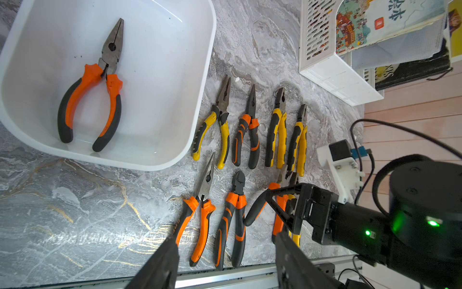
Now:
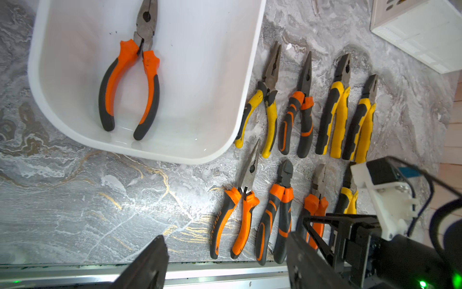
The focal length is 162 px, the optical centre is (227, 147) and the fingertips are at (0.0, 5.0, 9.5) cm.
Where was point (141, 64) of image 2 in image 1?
[104, 84]
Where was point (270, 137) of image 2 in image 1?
[223, 151]
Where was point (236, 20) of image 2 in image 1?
[192, 56]
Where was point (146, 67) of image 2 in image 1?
[109, 88]
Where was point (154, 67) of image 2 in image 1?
[117, 88]
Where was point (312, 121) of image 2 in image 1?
[258, 138]
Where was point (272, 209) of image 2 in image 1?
[228, 215]
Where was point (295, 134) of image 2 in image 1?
[246, 149]
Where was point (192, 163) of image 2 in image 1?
[151, 170]
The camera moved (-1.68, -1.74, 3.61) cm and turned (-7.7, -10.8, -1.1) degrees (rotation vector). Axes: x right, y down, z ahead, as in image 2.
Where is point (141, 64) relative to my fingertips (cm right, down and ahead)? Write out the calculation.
In image 1: (104, 84)
Lens distortion: small
With the camera's turn undone = (104, 84) rotated by (7.7, 10.8, 1.1) degrees = (142, 64)
Disparity in x = 142 - 141 = 1 px, too small to triangulate
Estimated depth ≈ 18.9 cm
Right of the camera ≈ -10.0 cm
Down from the camera ≈ -9.2 cm
Offset = (right, down, depth) - fingertips = (-10.0, -9.2, 18.9) - (0.0, 5.0, 9.5) = (-10.0, -14.2, 9.4) cm
Would the fingertips close on that exact spot? no
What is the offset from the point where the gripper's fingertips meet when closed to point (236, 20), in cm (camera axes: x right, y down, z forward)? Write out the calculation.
In image 1: (192, 56)
Lens distortion: small, but non-square pixels can throw off triangulation
Estimated depth ≈ 21.5 cm
Right of the camera ≈ 1.3 cm
Down from the camera ≈ -15.8 cm
Offset = (right, down, depth) - fingertips = (1.3, -15.8, 21.5) - (0.0, 5.0, 9.5) = (1.3, -20.8, 12.0) cm
Would the fingertips close on that exact spot? no
